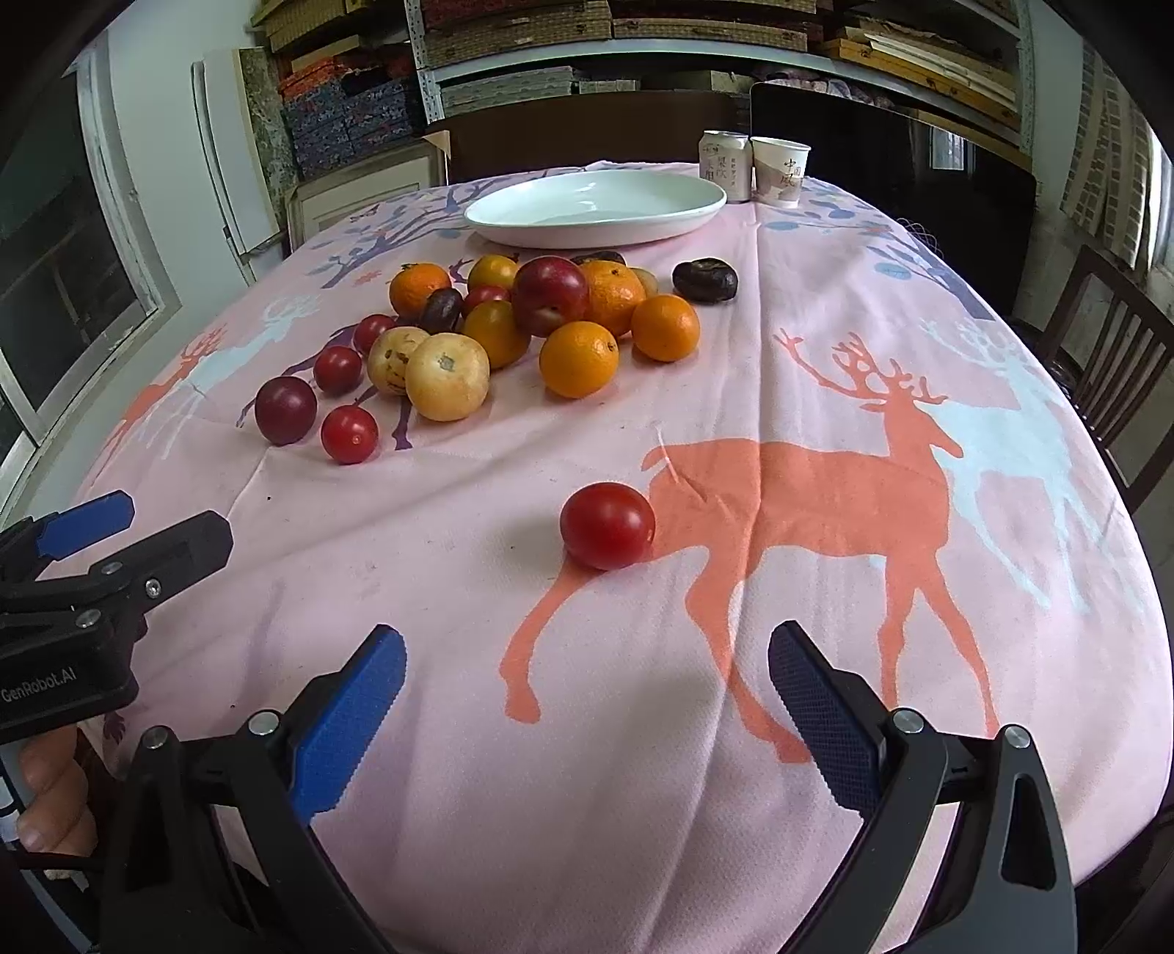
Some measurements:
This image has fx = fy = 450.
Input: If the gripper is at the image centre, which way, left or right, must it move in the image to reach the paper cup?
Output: right
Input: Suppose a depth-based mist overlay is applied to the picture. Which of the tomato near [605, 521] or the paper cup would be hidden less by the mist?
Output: the tomato
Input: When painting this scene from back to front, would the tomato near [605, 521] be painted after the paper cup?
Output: yes
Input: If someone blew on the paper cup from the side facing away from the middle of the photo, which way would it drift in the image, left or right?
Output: left
